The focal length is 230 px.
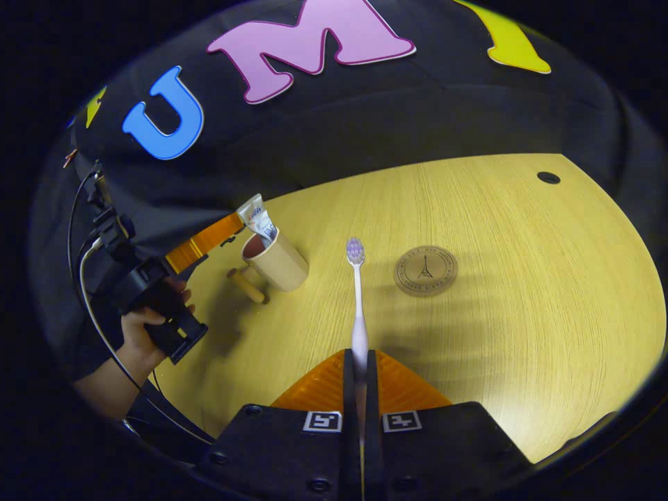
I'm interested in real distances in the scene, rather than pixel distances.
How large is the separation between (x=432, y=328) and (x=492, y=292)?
0.096m

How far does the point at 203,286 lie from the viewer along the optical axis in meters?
0.536

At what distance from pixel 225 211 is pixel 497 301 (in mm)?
848

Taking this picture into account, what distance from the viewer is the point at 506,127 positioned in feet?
1.025

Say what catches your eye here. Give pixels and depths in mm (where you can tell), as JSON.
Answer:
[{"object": "round brown coaster", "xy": [424, 271], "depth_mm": 303}, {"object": "cup", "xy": [276, 263], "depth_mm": 338}, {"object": "toothbrush", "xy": [357, 292]}, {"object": "cable", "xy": [83, 288]}]

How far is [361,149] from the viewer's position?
0.482 m

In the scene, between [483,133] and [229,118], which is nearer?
[483,133]

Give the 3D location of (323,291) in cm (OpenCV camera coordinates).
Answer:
(-1.8, 7.5, 35.8)

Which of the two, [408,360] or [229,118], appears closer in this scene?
[408,360]

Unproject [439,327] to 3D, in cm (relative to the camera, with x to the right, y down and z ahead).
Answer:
(12.7, 10.6, 23.5)

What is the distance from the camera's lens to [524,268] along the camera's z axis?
22.5 cm

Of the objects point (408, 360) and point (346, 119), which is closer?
point (408, 360)

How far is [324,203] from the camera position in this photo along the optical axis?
56.9 cm

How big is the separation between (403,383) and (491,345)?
0.179 m

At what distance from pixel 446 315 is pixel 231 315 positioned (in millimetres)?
392

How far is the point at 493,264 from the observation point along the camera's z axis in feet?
0.836

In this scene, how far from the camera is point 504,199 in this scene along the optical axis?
1.050 ft

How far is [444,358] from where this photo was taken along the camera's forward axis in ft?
0.668
